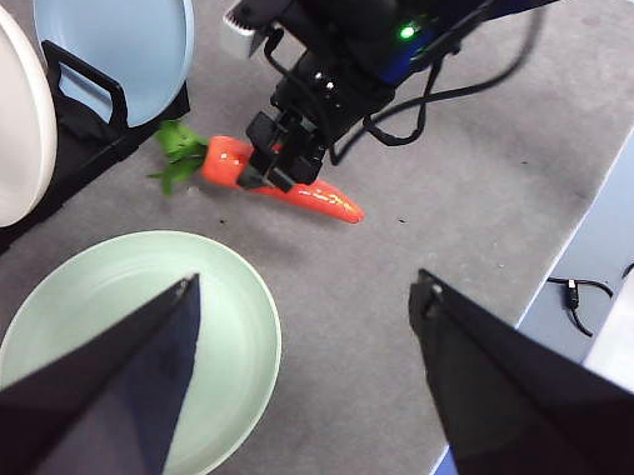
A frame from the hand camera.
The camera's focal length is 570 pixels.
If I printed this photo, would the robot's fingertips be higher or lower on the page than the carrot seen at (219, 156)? lower
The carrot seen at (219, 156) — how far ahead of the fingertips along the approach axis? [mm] about 372mm
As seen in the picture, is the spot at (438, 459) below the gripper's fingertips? yes
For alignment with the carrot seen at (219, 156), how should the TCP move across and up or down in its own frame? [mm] left by 80mm; down by 92mm
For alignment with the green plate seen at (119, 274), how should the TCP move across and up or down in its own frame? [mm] left by 157mm; down by 171mm
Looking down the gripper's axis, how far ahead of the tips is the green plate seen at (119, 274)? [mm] about 300mm
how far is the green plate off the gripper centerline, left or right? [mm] left by 157mm
